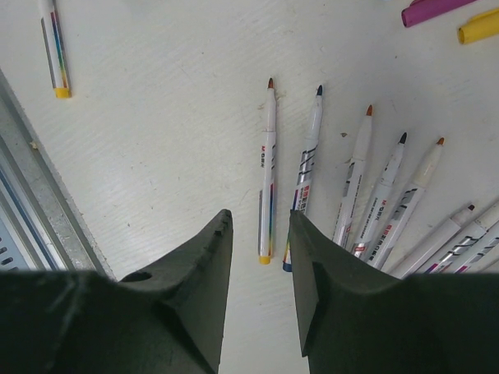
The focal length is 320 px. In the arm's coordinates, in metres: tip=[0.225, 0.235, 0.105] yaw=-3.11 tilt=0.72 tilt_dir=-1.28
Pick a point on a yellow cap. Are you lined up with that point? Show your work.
Yellow cap: at (61, 92)
Where the gripper would land if it went straight down: (289, 181)
Error right in the image ≈ -0.181 m
Error up in the image ≈ 0.066 m
Image right, in the arm's axes = (cos(yaw), sin(yaw)) = (cos(-3.11), sin(-3.11)) = (-1.000, -0.032)
Image up, in the arm's axes = (-sin(yaw), cos(yaw)) = (0.032, -1.000)
Move = error right × image right + error up × image up = -0.181 × (-1.000, -0.032) + 0.066 × (0.032, -1.000) = (0.183, -0.060) m
New position = tip + move = (0.225, 0.235) + (0.183, -0.060) = (0.408, 0.175) m
Length of the move = √(0.183² + (-0.060)²) = 0.193 m
Lined up (within 0.02 m)? 0.193 ≥ 0.02, so no
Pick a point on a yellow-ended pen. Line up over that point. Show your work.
Yellow-ended pen: at (497, 20)
Where the gripper would land if it went straight down: (289, 181)
Error right in the image ≈ 0.119 m
Error up in the image ≈ 0.099 m
Image right, in the arm's axes = (cos(yaw), sin(yaw)) = (cos(-3.11), sin(-3.11)) = (-1.000, -0.032)
Image up, in the arm's axes = (-sin(yaw), cos(yaw)) = (0.032, -1.000)
Move = error right × image right + error up × image up = 0.119 × (-1.000, -0.032) + 0.099 × (0.032, -1.000) = (-0.116, -0.103) m
New position = tip + move = (0.225, 0.235) + (-0.116, -0.103) = (0.109, 0.132) m
Length of the move = √((-0.116)² + (-0.103)²) = 0.155 m
Lined up already (within 0.02 m)? 0.155 ≥ 0.02, so no
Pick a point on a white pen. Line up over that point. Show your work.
White pen: at (379, 251)
Where the gripper would land if it went straight down: (289, 181)
Error right in the image ≈ 0.065 m
Error up in the image ≈ -0.045 m
Image right, in the arm's axes = (cos(yaw), sin(yaw)) = (cos(-3.11), sin(-3.11)) = (-1.000, -0.032)
Image up, in the arm's axes = (-sin(yaw), cos(yaw)) = (0.032, -1.000)
Move = error right × image right + error up × image up = 0.065 × (-1.000, -0.032) + (-0.045) × (0.032, -1.000) = (-0.066, 0.043) m
New position = tip + move = (0.225, 0.235) + (-0.066, 0.043) = (0.159, 0.278) m
Length of the move = √((-0.066)² + 0.043²) = 0.079 m
Lined up already (within 0.02 m)? 0.079 ≥ 0.02, so no
